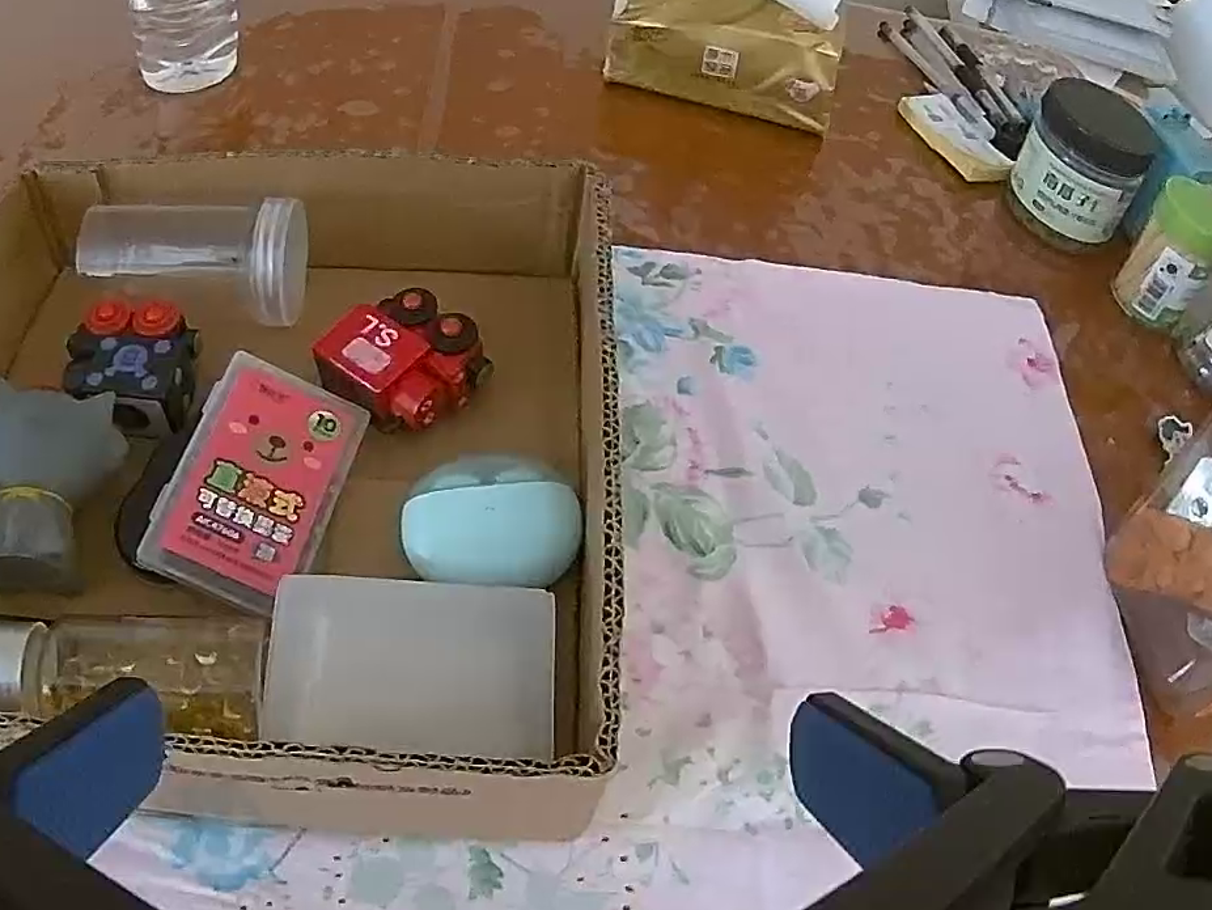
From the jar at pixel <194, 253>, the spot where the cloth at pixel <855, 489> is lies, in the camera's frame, 0.262 m to the right, 0.092 m down and 0.004 m forward.
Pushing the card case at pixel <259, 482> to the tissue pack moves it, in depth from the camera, farther
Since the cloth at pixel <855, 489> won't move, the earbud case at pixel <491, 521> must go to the right in the image to meet it.
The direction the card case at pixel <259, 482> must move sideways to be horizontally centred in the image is right.
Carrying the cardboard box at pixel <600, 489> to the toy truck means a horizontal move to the left in the frame.
